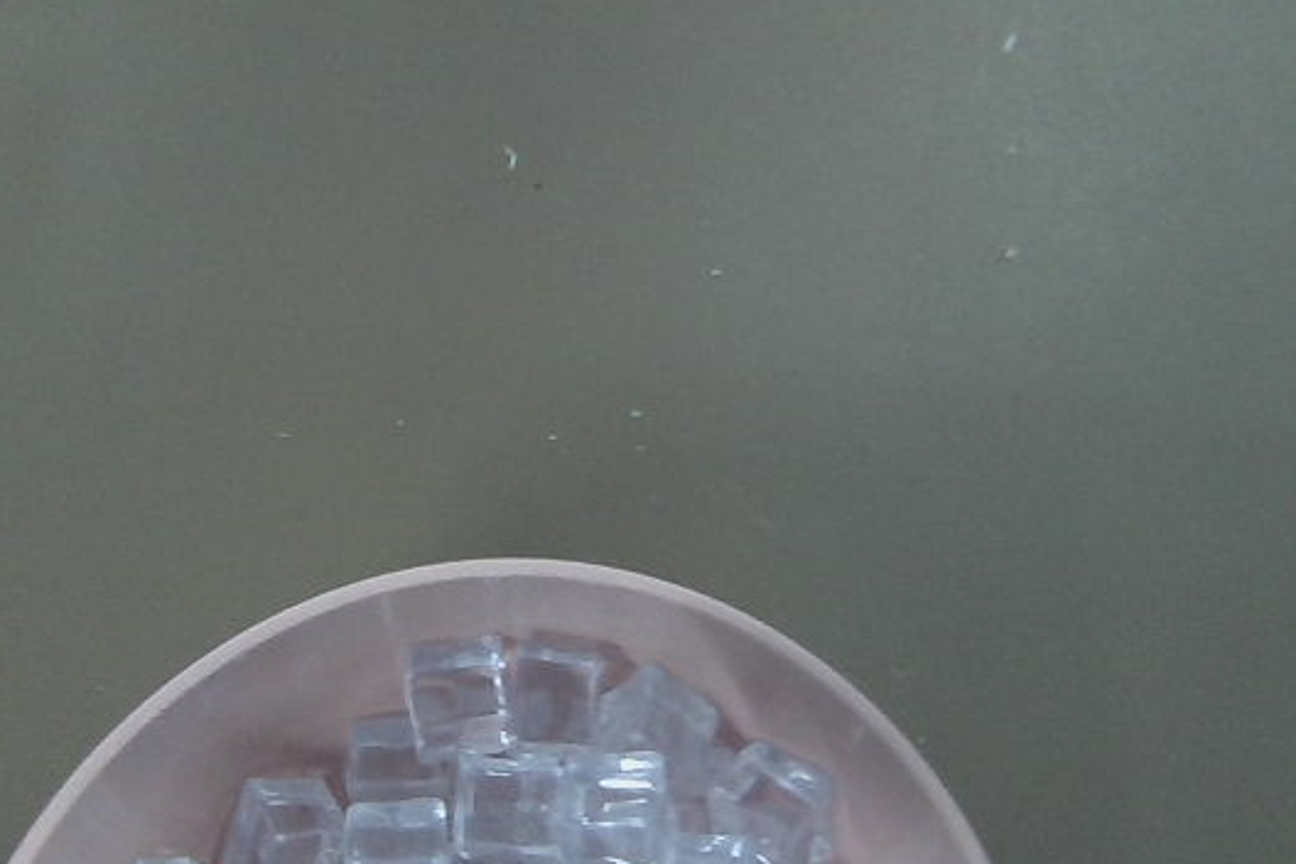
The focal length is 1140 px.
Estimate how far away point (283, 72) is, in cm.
36.3
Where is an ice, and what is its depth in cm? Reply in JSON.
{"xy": [774, 796], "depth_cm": 25.9}
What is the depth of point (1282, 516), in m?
0.37
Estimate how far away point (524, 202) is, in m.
0.36
